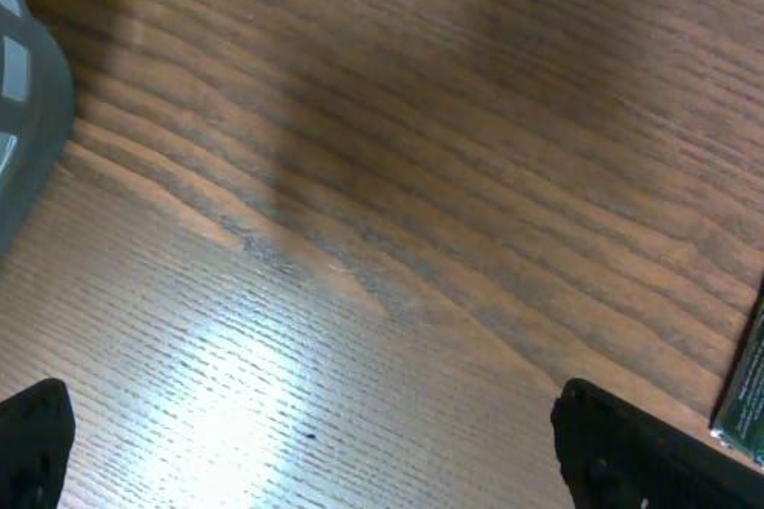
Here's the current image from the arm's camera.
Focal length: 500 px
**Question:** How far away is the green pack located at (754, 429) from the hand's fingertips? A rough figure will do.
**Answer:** 18 cm.

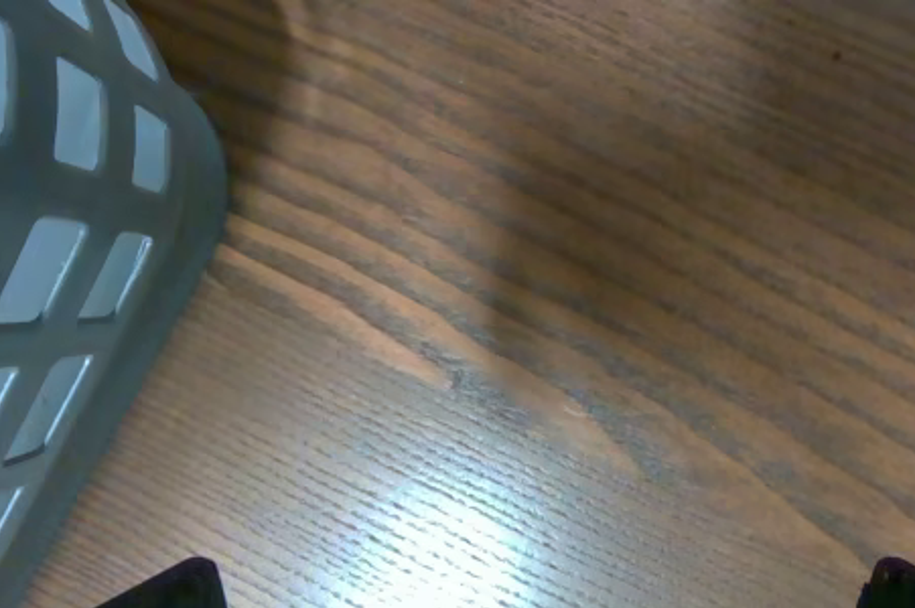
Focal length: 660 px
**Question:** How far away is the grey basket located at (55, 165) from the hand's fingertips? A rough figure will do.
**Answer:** 12 cm.

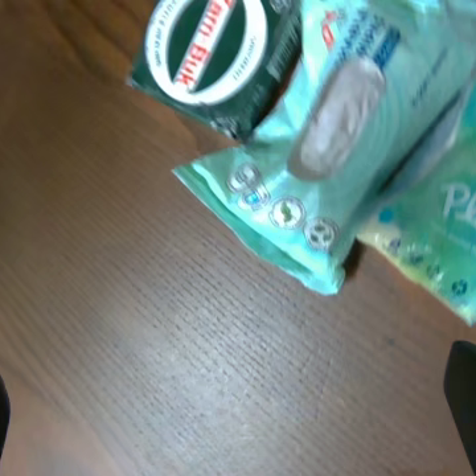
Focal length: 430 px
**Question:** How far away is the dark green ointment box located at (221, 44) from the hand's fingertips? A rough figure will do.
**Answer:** 15 cm.

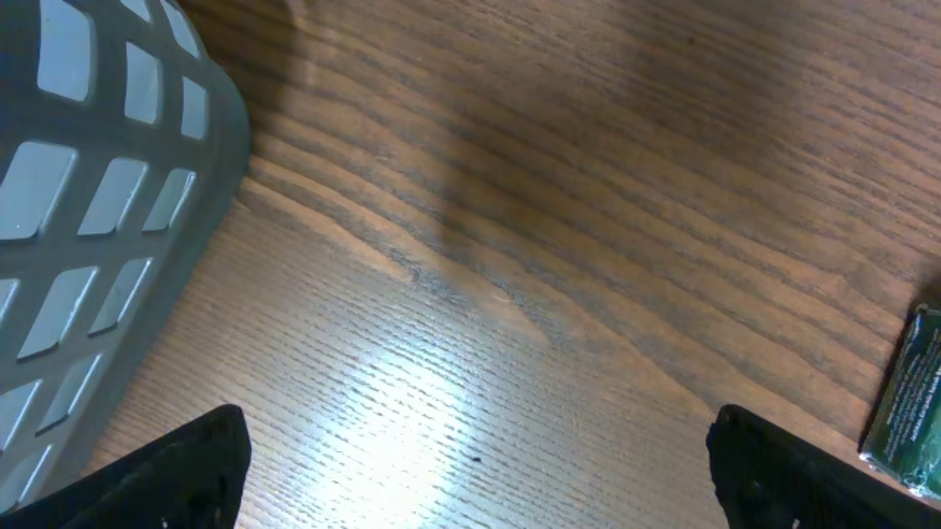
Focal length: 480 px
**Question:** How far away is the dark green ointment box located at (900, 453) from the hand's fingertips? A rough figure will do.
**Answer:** 18 cm.

